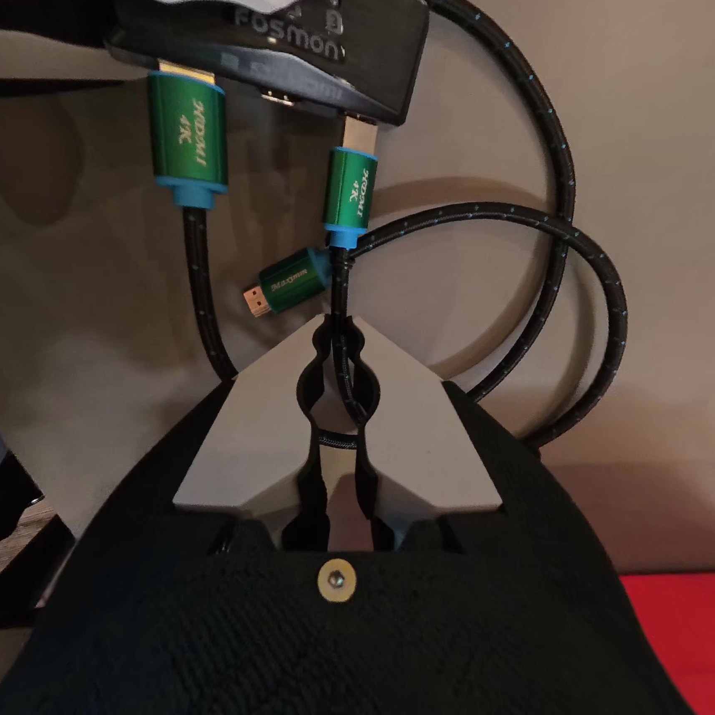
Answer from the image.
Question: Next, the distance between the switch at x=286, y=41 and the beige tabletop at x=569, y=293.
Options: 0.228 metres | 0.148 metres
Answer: 0.148 metres

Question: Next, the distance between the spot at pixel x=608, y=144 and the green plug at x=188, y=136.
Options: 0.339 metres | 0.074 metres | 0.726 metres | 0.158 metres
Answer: 0.158 metres

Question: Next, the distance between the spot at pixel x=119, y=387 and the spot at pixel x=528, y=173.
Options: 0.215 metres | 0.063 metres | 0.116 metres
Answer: 0.215 metres

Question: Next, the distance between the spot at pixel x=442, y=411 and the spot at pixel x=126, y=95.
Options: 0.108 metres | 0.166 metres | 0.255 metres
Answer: 0.166 metres

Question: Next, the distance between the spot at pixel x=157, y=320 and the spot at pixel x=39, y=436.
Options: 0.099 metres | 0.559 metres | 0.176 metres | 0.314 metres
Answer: 0.099 metres

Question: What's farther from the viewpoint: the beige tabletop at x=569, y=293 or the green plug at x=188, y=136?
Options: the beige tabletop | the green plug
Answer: the beige tabletop

